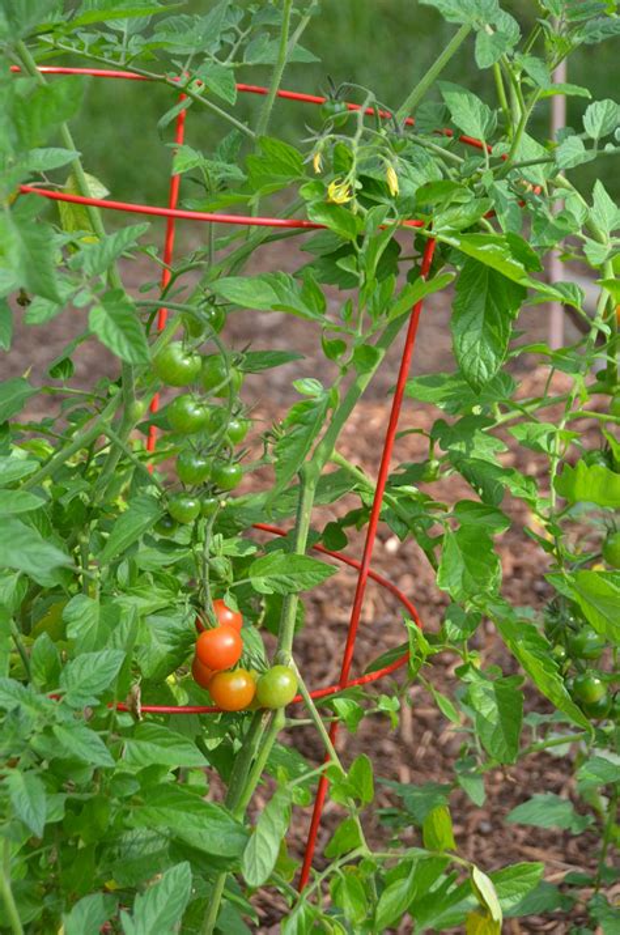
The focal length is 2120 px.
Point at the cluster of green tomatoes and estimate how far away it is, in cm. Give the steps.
Position in the image: (203, 428)
Edge pixels: (190, 326), (203, 514)
Span in pixels = sqrt((203 - 190)**2 + (514 - 326)**2) = 188 px
Real span ~ 12.1 cm
Depth = focal length * real span / span in pixels = 2120 * 12.1 / 188 = 136.4 cm
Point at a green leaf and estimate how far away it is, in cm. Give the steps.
Position in the image: (535, 658)
Edge pixels: (493, 600), (587, 730)
Span in pixels = sqrt((587 - 493)**2 + (730 - 600)**2) = 160 px
Real span ~ 10.8 cm
Depth = focal length * real span / span in pixels = 2120 * 10.8 / 160 = 143.1 cm
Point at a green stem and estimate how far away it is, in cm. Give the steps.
Position in the image: (432, 73)
Edge pixels: (396, 119), (468, 26)
Span in pixels = sqrt((468 - 396)**2 + (119 - 26)**2) = 118 px
Real span ~ 8.0 cm
Depth = focal length * real span / span in pixels = 2120 * 8.0 / 118 = 143.7 cm
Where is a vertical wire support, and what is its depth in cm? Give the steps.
Position in the image: (368, 557)
Edge pixels: (300, 887), (430, 238)
Span in pixels = sqrt((430 - 300)**2 + (887 - 238)**2) = 662 px
Real span ~ 45.4 cm
Depth = focal length * real span / span in pixels = 2120 * 45.4 / 662 = 145.4 cm
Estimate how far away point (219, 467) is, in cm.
135.5
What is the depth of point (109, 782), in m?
1.328
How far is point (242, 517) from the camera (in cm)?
149.3
